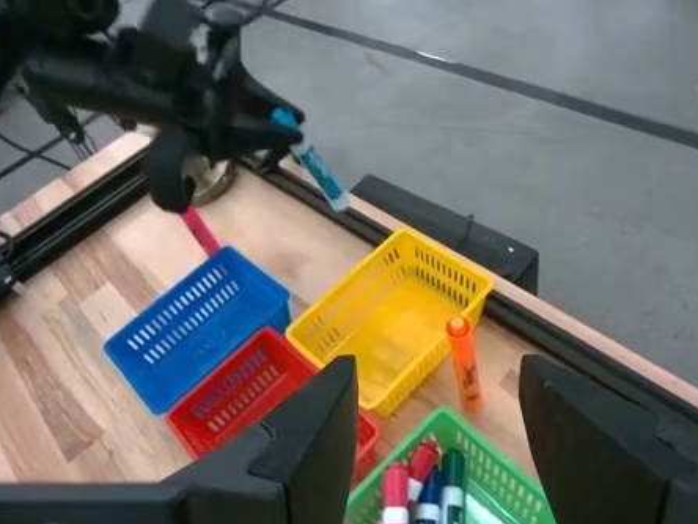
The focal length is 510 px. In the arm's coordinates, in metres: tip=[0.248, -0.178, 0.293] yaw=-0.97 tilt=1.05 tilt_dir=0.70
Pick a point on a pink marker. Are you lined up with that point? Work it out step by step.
Pink marker: pixel (425, 455)
Spot straight below the gripper: below the picture
Error right in the picture ≈ -0.030 m
Error up in the picture ≈ 0.077 m
Picture right, in the arm's axes = (cos(yaw), sin(yaw)) = (cos(-0.97), sin(-0.97)) = (0.565, -0.825)
Picture up, in the arm's axes = (-sin(yaw), cos(yaw)) = (0.825, 0.565)
Move = error right * picture right + error up * picture up = -0.030 * (0.565, -0.825) + 0.077 * (0.825, 0.565) = (0.047, 0.068) m
New position = tip + move = (0.248, -0.178) + (0.047, 0.068) = (0.295, -0.110) m
Distance to move = sqrt(0.047^2 + 0.068^2) = 0.083 m
Lined up (within 0.02 m)? 0.083 >= 0.02, so no
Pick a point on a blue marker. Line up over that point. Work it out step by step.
Blue marker: pixel (302, 150)
Spot straight below the gripper: below the picture
Error right in the picture ≈ -0.116 m
Error up in the picture ≈ 0.314 m
Picture right, in the arm's axes = (cos(yaw), sin(yaw)) = (cos(-0.97), sin(-0.97)) = (0.565, -0.825)
Picture up, in the arm's axes = (-sin(yaw), cos(yaw)) = (0.825, 0.565)
Move = error right * picture right + error up * picture up = -0.116 * (0.565, -0.825) + 0.314 * (0.825, 0.565) = (0.194, 0.273) m
New position = tip + move = (0.248, -0.178) + (0.194, 0.273) = (0.442, 0.095) m
Distance to move = sqrt(0.194^2 + 0.273^2) = 0.335 m
Lined up already (within 0.02 m)? 0.335 >= 0.02, so no
